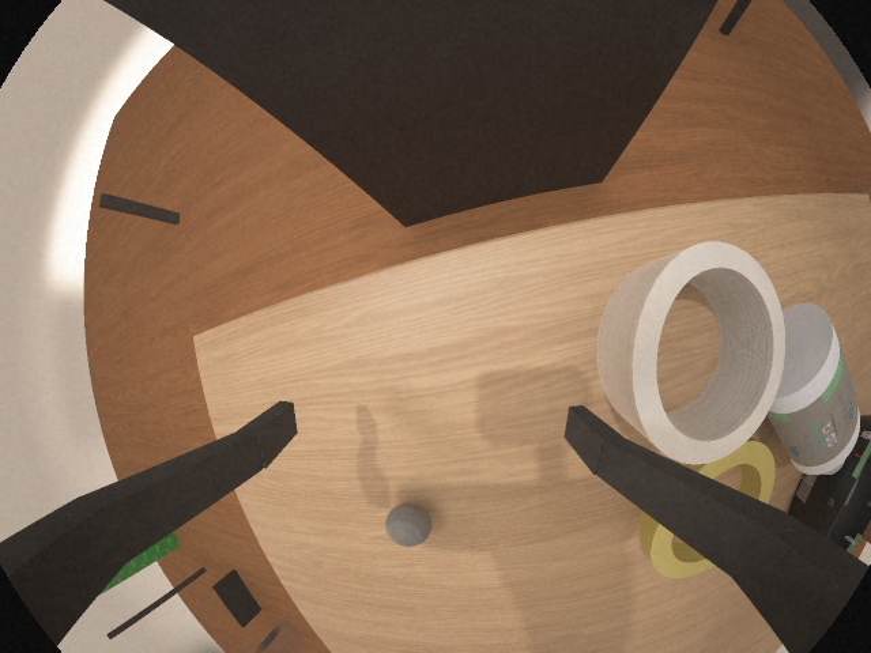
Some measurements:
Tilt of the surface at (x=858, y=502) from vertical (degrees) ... 12
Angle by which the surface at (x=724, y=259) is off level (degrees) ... 0
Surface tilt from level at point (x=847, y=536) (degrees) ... 84
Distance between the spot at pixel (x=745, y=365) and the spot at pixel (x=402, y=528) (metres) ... 0.208
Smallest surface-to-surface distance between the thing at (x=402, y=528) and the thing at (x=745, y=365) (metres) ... 0.121
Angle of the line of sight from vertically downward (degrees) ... 12
